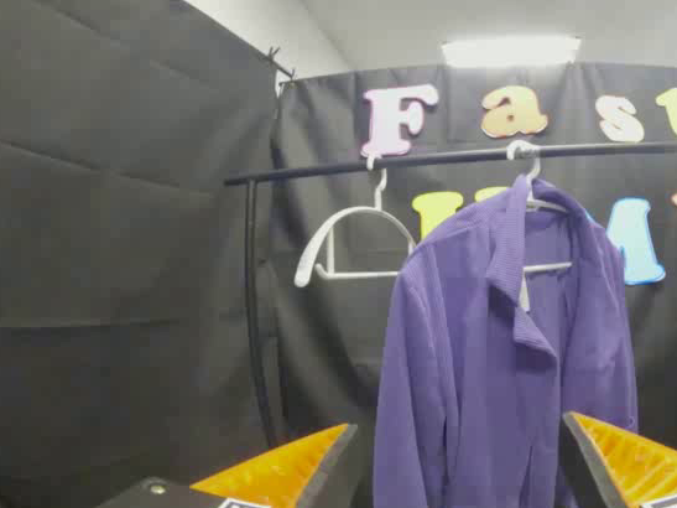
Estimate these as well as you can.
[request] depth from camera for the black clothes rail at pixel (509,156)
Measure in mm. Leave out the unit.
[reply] 490
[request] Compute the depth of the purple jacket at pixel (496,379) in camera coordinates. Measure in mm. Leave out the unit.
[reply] 427
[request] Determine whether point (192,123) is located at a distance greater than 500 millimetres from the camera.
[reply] yes
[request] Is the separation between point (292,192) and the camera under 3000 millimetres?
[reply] yes
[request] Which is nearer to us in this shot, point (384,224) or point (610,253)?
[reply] point (610,253)
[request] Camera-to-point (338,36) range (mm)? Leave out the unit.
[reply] 2696
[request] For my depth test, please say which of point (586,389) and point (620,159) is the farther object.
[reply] point (620,159)
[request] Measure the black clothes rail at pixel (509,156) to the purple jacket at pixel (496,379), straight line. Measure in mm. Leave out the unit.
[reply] 339
